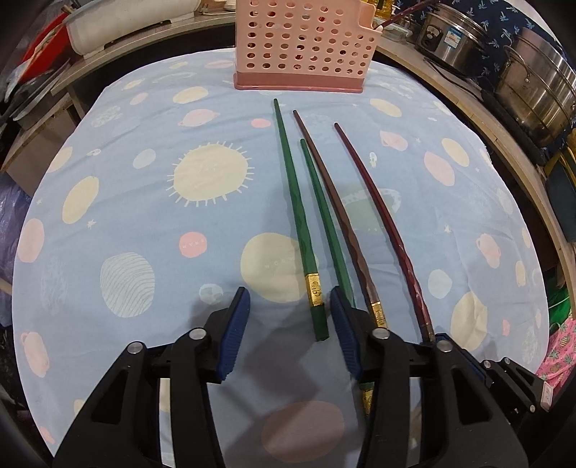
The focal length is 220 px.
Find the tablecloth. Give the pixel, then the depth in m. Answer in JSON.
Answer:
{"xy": [119, 202], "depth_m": 0.143}

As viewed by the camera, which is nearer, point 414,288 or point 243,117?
point 414,288

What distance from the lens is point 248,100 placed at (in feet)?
0.721

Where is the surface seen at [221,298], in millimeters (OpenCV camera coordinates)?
(-40, 39, 123)

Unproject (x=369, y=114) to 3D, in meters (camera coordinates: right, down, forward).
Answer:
(0.102, -0.149, 0.235)

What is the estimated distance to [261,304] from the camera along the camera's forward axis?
125mm

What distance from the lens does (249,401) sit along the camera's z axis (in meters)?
0.097

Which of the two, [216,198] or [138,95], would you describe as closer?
[216,198]

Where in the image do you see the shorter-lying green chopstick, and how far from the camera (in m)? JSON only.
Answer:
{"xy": [293, 202], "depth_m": 0.158}

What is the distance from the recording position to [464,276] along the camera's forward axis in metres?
0.147

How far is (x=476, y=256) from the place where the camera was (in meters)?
0.159

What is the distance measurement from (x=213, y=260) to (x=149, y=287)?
0.048 meters

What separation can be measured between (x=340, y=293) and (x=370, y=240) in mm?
58

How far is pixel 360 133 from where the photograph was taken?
0.693 ft

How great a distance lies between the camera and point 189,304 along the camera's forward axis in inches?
4.68

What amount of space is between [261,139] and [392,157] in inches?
5.17

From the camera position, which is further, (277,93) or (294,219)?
(277,93)

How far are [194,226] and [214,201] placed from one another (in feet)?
0.080

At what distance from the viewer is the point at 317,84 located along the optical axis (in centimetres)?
24.5

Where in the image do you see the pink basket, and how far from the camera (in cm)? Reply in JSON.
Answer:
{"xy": [302, 47], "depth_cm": 19.6}
